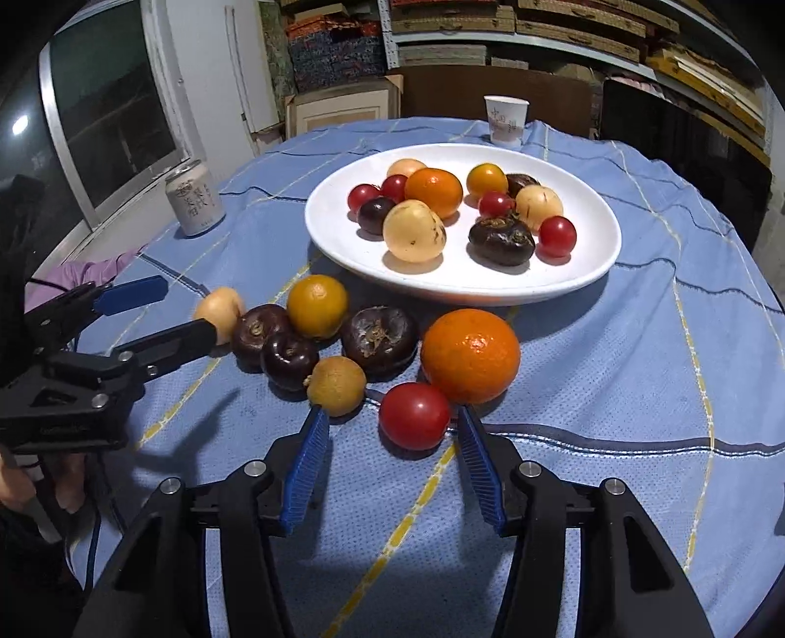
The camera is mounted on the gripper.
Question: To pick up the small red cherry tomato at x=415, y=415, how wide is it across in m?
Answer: 0.030

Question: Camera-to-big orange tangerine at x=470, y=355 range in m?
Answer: 0.121

